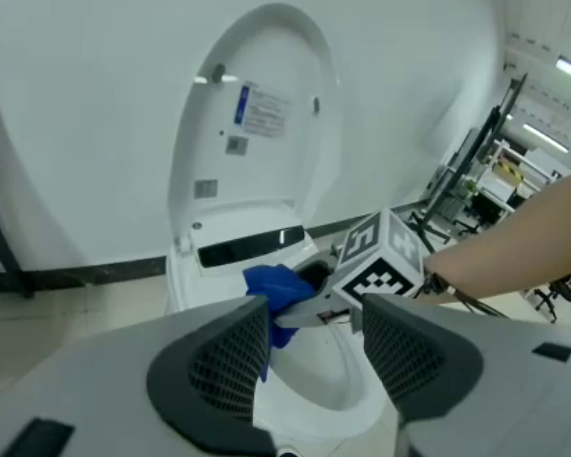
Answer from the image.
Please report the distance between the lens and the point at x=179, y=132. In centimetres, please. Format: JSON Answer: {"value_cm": 31.3}
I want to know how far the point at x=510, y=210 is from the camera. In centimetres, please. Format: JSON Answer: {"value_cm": 158.2}
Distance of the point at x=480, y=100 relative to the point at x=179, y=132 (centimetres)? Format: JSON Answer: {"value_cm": 278.1}
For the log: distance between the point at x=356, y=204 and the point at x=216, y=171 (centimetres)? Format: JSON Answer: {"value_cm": 120.1}
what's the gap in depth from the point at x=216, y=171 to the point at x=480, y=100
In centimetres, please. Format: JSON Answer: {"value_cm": 100.0}
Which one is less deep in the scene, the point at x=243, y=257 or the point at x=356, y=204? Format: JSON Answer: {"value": "point at x=243, y=257"}
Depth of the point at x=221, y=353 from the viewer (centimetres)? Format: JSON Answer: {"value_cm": 6.8}
